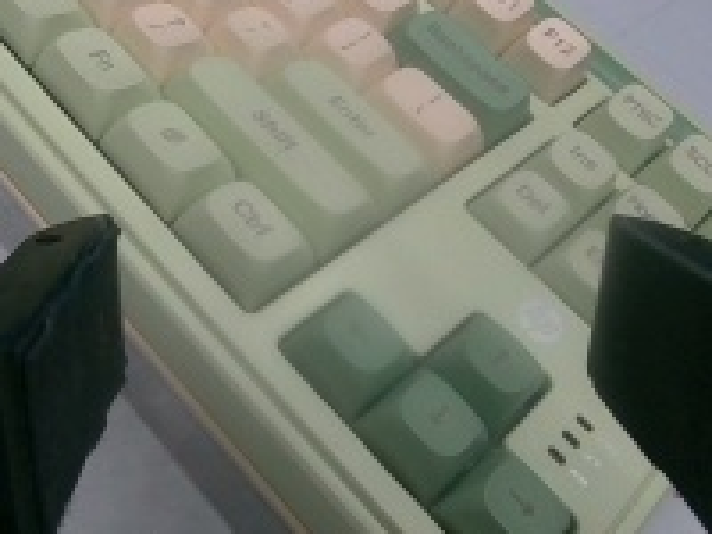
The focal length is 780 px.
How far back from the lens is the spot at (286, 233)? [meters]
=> 0.144 m
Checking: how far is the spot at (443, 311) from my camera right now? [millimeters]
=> 154 mm
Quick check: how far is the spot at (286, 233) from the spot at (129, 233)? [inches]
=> 1.1 in
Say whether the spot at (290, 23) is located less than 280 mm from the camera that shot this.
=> yes
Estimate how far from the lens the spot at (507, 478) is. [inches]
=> 5.1 in
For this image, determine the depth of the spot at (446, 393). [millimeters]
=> 136 mm
